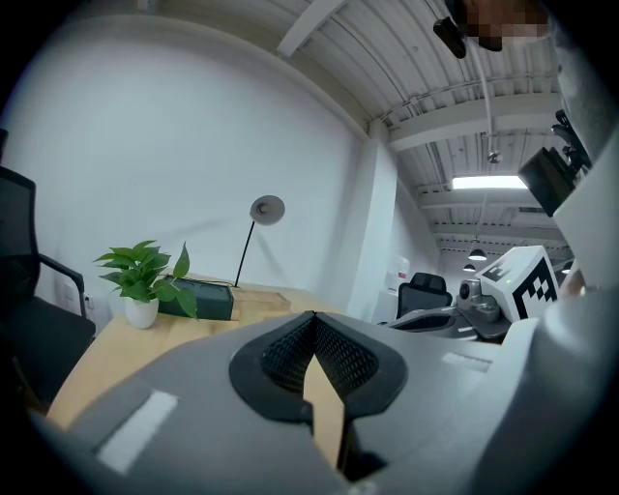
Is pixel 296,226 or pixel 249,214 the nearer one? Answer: Pixel 249,214
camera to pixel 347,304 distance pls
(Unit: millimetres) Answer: 1188 mm
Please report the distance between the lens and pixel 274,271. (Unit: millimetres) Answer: 1021 mm
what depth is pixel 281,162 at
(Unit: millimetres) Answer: 984 mm
